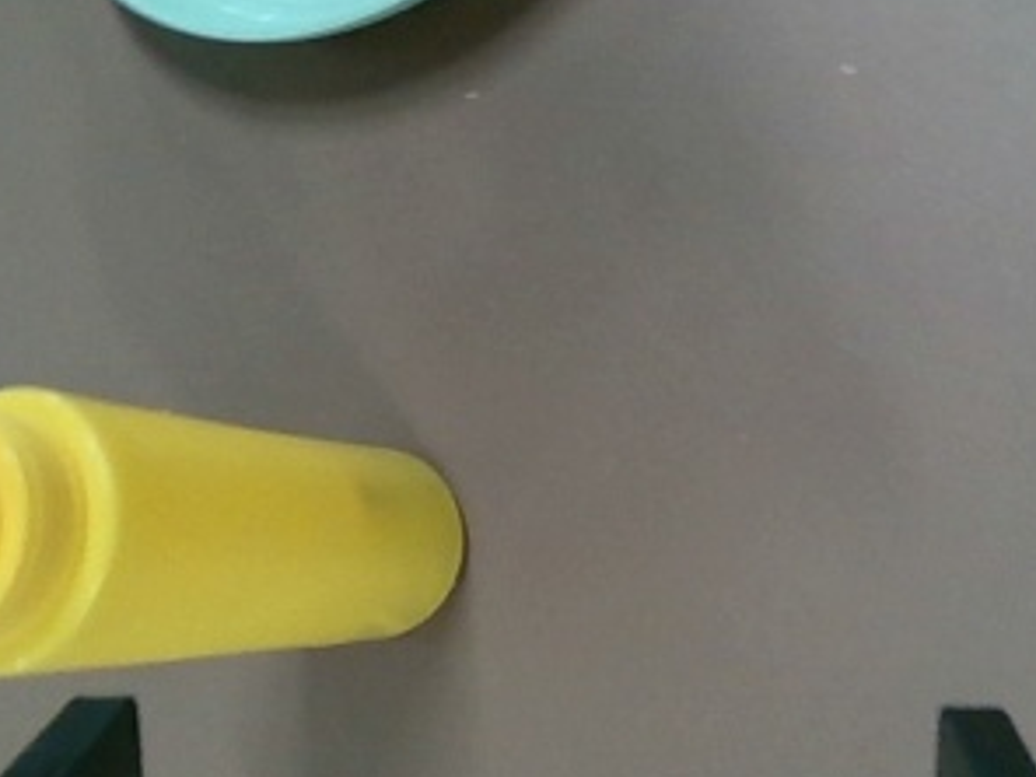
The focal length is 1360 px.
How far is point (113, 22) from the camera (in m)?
0.42
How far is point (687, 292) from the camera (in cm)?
33.8
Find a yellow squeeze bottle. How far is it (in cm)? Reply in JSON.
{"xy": [22, 533], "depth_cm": 21.0}
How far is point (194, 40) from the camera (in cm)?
40.6
